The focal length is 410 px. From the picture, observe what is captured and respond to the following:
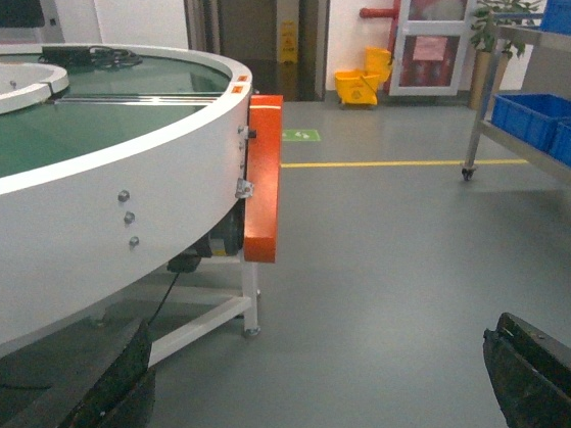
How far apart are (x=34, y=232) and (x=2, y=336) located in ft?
0.55

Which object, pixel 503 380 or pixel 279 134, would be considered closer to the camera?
pixel 503 380

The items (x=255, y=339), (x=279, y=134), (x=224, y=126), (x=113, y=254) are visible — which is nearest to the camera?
(x=113, y=254)

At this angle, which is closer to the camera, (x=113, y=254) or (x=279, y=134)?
(x=113, y=254)

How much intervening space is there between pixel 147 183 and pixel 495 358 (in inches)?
27.14

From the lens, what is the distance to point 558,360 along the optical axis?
78mm

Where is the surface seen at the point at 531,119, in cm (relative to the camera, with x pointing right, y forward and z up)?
(121.7, 204.9, 47.0)

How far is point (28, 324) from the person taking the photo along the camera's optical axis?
63.1 cm

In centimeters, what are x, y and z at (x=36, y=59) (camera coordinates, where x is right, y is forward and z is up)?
(-97.3, 163.8, 60.3)

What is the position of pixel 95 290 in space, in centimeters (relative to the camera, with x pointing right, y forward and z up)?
(-32.3, 70.0, -13.1)

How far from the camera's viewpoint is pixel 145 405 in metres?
0.11

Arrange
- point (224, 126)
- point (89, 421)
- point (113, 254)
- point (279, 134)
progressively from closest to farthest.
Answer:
point (89, 421), point (113, 254), point (224, 126), point (279, 134)

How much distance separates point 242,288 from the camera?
1.36m

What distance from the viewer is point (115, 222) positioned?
2.271ft

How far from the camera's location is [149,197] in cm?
73.6

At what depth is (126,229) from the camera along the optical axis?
0.71 m

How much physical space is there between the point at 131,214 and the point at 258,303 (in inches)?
38.62

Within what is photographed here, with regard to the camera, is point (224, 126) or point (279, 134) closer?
point (224, 126)

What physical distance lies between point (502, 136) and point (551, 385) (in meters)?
2.48

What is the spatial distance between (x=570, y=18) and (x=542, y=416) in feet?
8.08

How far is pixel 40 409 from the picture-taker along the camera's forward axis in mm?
69

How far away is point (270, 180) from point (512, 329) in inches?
38.52

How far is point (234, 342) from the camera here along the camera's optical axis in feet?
4.68
